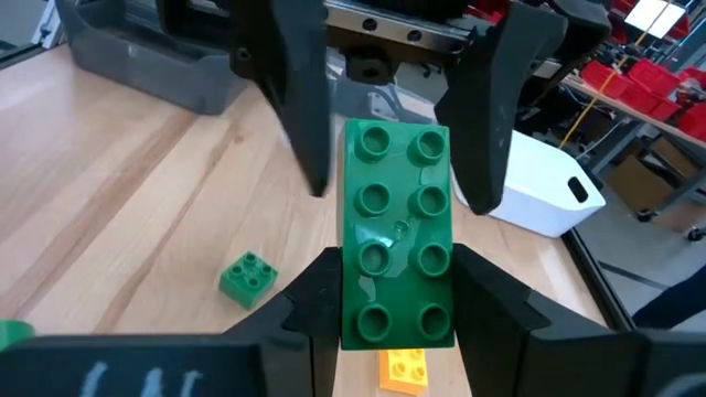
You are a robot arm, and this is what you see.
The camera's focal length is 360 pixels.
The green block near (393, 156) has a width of 3.1 cm.
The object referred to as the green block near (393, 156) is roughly 6.2 cm long.
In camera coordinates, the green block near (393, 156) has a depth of 10.3 cm.
